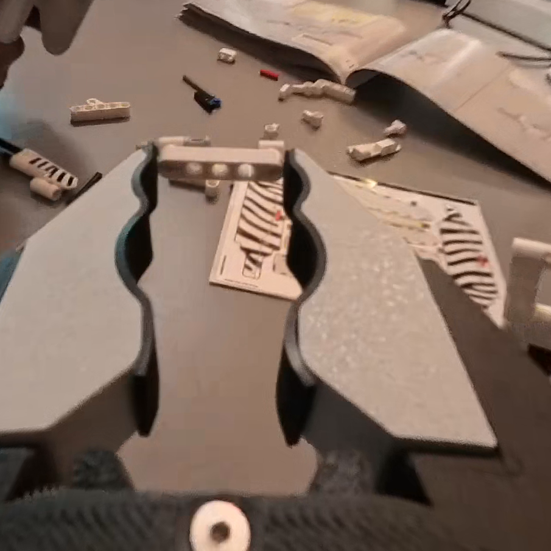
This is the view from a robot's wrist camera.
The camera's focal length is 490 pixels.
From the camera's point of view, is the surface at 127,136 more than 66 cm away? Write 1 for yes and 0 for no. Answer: 0
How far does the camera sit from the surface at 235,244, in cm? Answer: 25.0 cm.
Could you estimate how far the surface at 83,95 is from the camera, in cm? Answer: 32.2 cm.
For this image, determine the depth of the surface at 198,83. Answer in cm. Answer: 35.7 cm.
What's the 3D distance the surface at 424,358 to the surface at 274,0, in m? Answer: 0.497 m.
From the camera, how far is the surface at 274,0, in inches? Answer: 18.6 in.
